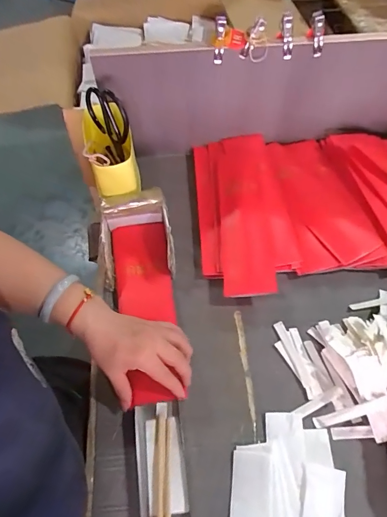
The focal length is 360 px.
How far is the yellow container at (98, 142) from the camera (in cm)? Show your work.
Edges: (97, 103), (116, 196)
True size ≈ 15.3 cm
Size in the image = √((116 - 97)² + (196 - 103)²) = 95 px
Depth = focal length × true size / size in the image = 360 × 15.3 / 95 = 58.0 cm
